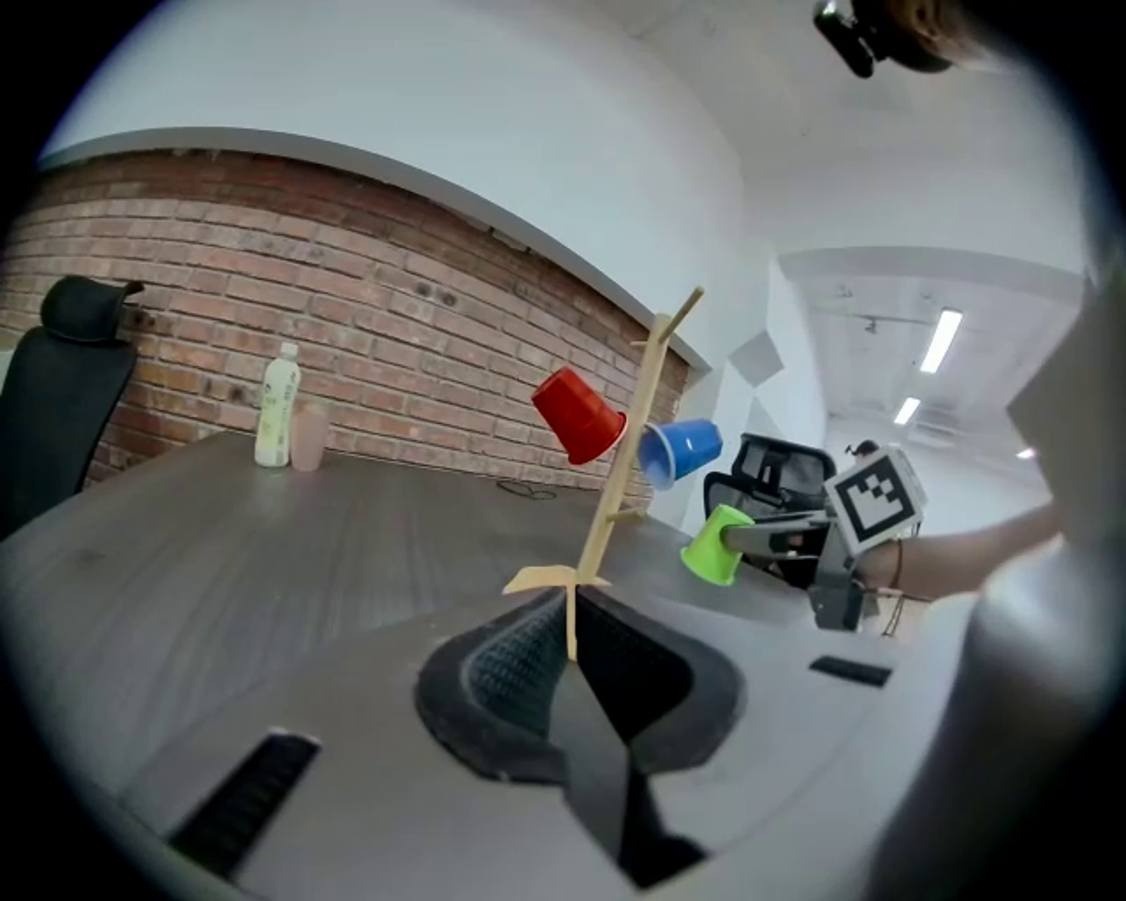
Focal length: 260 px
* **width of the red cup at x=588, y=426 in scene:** 5 cm
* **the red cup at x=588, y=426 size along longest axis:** 8 cm
